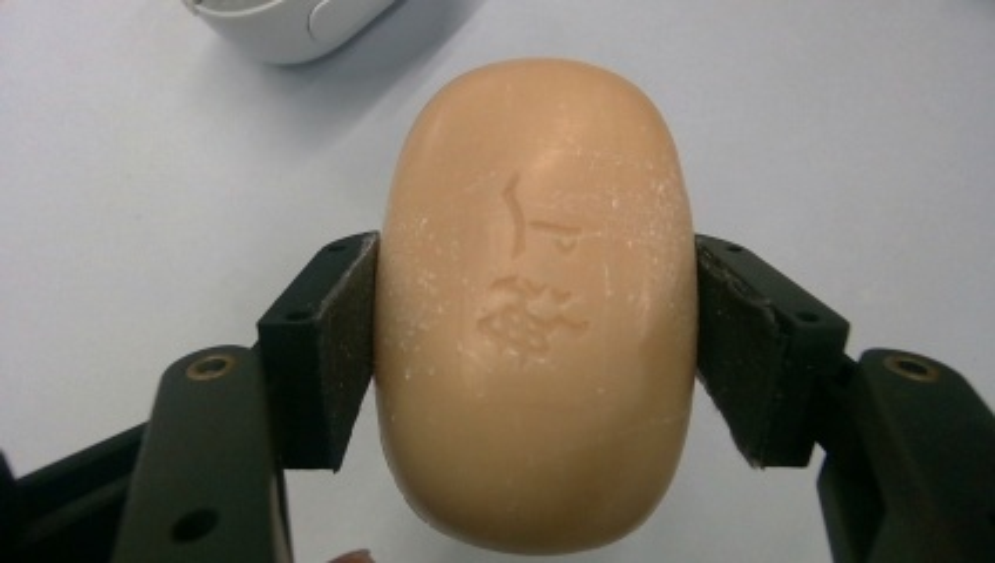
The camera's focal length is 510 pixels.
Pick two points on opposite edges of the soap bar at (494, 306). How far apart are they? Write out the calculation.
Actual size ≈ 5.9 cm
Endpoints: (376, 306), (695, 306)
Size in pixels = 695 − 376 = 319 px
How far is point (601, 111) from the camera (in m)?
0.094
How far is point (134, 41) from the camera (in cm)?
25.5
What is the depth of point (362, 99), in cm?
23.7
